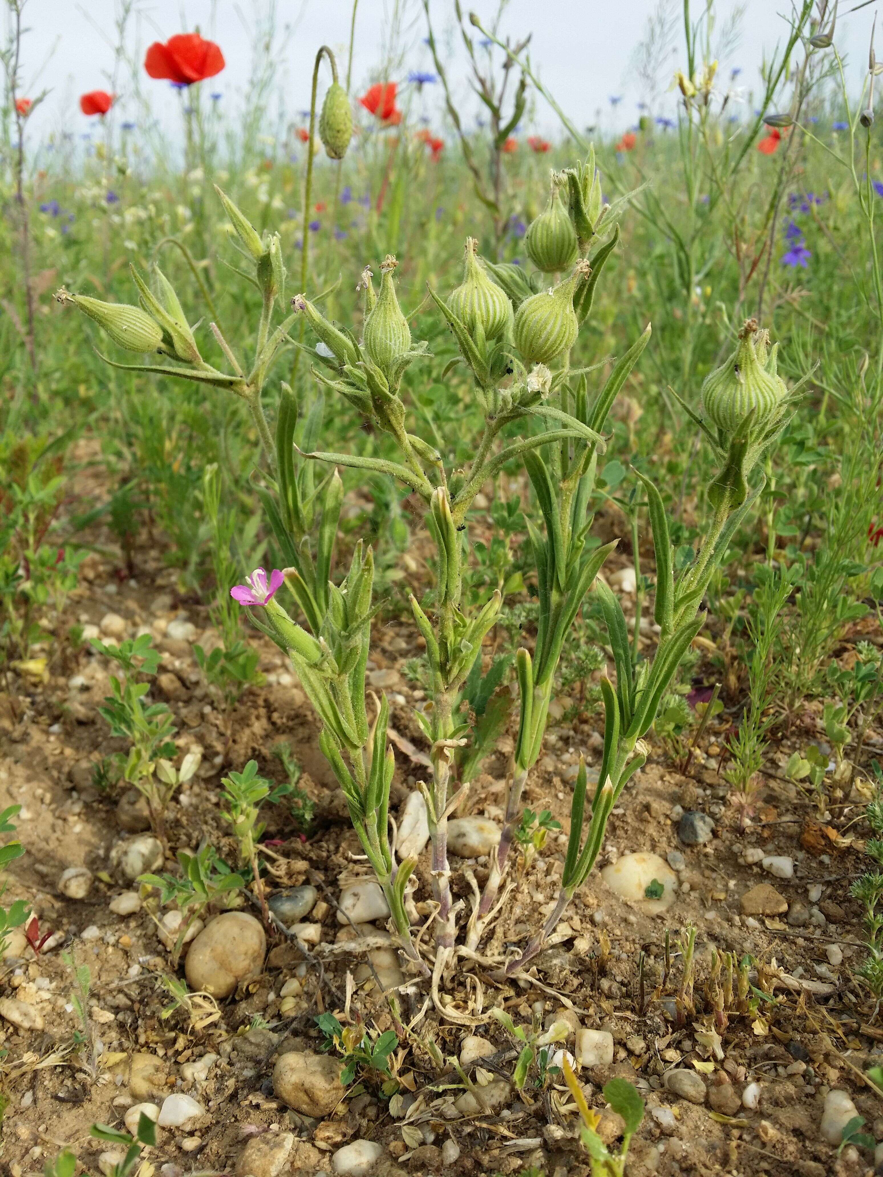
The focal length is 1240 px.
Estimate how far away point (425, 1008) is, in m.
0.311
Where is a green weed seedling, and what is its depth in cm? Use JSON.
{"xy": [144, 728], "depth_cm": 36.2}
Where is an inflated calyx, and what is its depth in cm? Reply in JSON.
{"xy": [549, 320], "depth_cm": 25.2}
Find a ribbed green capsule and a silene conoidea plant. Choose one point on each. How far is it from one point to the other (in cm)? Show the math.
Ribbed green capsule: pixel (386, 324), depth ≈ 25.2 cm
Silene conoidea plant: pixel (564, 551), depth ≈ 30.2 cm
Offset across the image ≈ 6.1 cm
Depth offset = 30.2 - 25.2 = 5.0 cm
Straight-line distance = √(offset across the image² + depth offset²) = √(6.1² + 5.0²) = 7.9 cm
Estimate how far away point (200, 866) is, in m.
0.333
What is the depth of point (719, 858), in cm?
35.4
